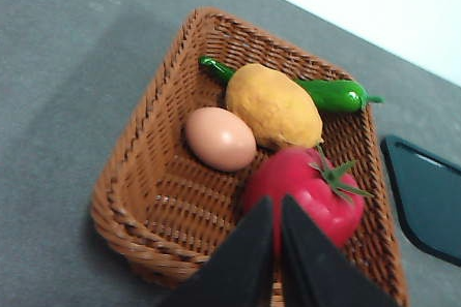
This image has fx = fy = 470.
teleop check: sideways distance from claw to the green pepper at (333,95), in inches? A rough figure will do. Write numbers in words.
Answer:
Two inches to the right
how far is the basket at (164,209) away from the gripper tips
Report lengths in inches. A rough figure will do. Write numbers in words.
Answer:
Nine inches
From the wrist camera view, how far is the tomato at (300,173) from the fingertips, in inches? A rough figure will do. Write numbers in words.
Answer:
Seven inches
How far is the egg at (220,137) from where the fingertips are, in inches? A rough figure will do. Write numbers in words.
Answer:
Nine inches
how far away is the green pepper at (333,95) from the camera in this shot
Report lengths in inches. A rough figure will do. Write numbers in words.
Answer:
Eighteen inches
